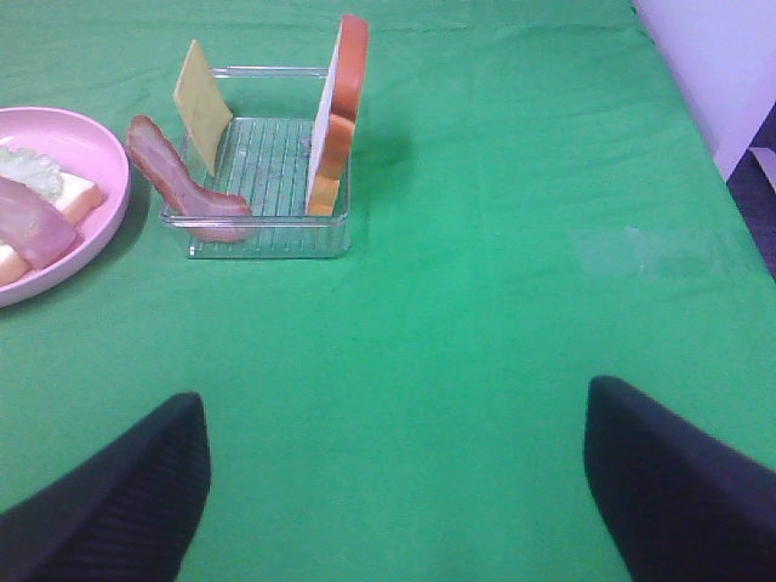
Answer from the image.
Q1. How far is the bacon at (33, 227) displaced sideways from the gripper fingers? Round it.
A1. left 25 cm

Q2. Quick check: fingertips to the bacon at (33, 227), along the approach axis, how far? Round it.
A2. 33 cm

